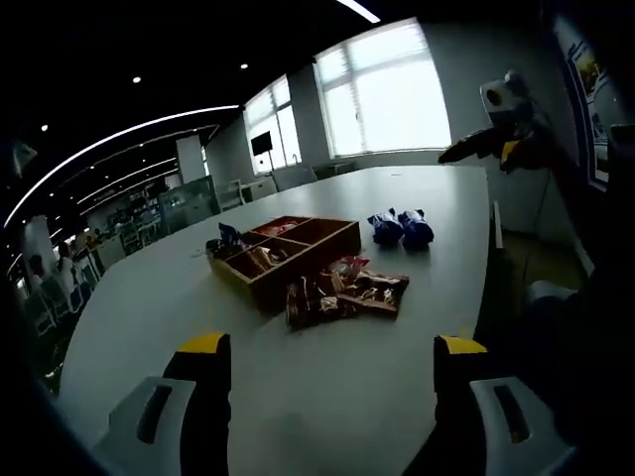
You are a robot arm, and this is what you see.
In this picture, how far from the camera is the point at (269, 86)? About 304.7 centimetres from the camera.
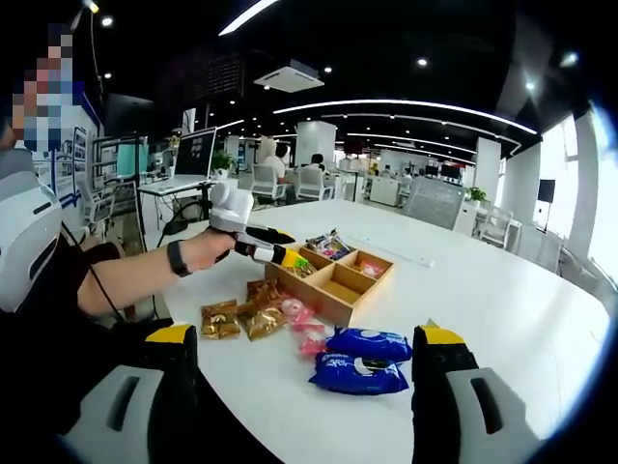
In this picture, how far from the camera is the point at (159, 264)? About 27.7 centimetres from the camera.
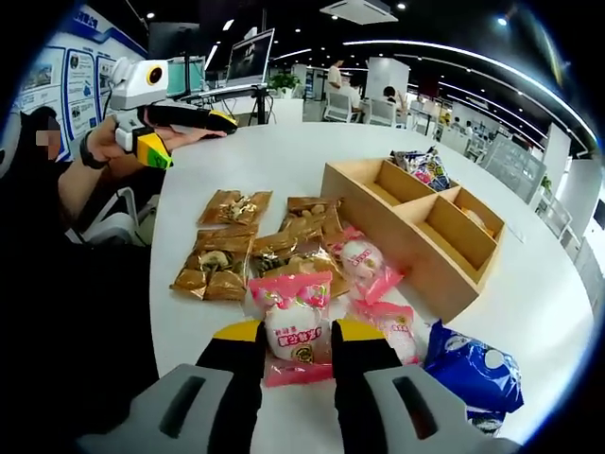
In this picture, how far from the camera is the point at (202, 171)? About 29.9 centimetres from the camera.
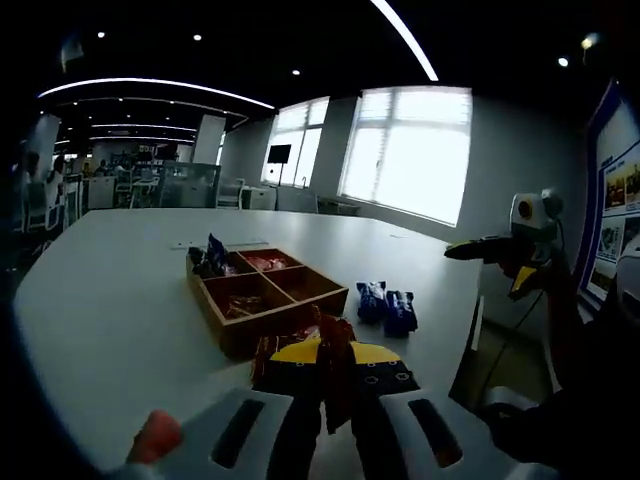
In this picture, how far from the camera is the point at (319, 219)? About 130.8 centimetres from the camera.
